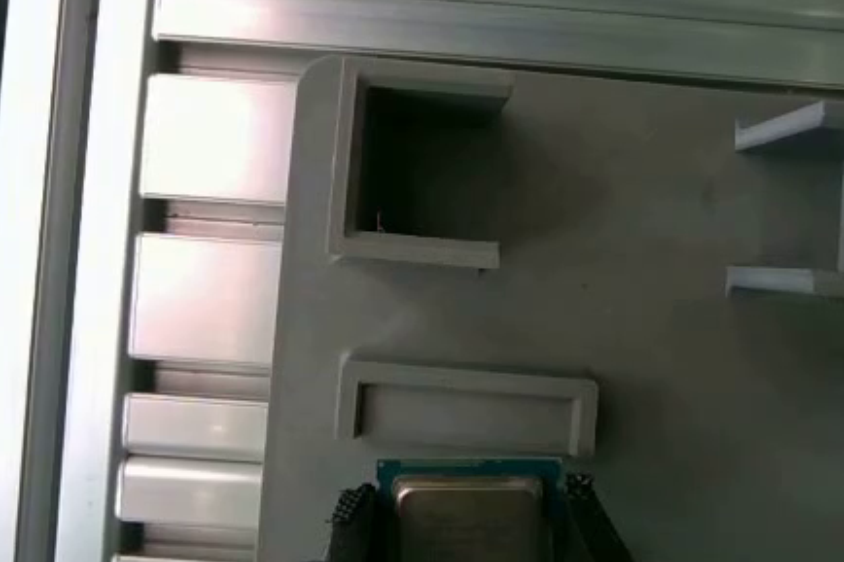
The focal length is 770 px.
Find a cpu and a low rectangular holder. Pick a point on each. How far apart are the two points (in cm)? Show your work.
Cpu: pixel (467, 559), depth ≈ 14.3 cm
Low rectangular holder: pixel (467, 407), depth ≈ 17.7 cm
Gap in the image plane ≈ 2.0 cm
Depth gap = 17.7 - 14.3 = 3.4 cm
Total distance = sqrt(gap in the image plane^2 + depth gap^2) = sqrt(2.0^2 + 3.4^2) = 3.9 cm
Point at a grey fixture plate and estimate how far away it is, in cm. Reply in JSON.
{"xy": [677, 403], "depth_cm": 18.7}
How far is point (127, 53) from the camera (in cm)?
19.3
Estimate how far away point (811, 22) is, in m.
0.20
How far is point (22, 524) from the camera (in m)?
0.19
